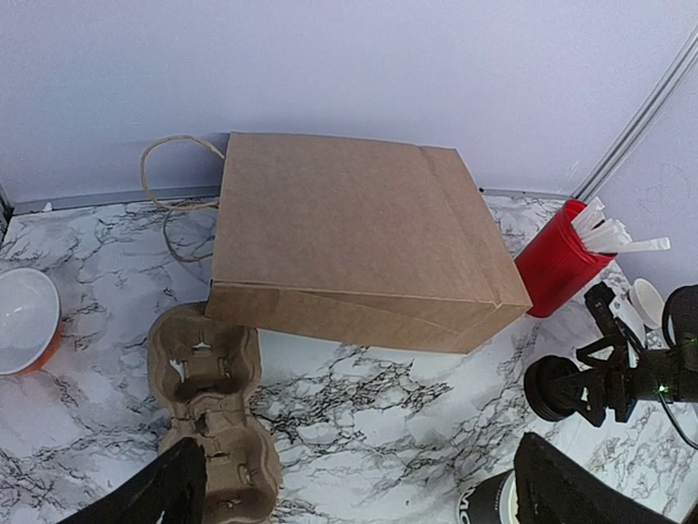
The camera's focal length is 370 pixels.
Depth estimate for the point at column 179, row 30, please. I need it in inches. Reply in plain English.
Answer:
That's 12.1 inches.
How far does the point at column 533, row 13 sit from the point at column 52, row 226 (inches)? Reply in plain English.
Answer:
That's roughly 28.4 inches.
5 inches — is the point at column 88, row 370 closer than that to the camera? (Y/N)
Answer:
N.
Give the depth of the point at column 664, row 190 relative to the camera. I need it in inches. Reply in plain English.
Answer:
Approximately 23.9 inches.
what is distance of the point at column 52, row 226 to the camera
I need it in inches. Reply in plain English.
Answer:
14.8 inches.
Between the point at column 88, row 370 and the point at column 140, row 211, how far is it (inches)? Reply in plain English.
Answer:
It comes to 8.8 inches.
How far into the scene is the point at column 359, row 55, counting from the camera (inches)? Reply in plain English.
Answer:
The camera is 15.8 inches from the point at column 359, row 55.
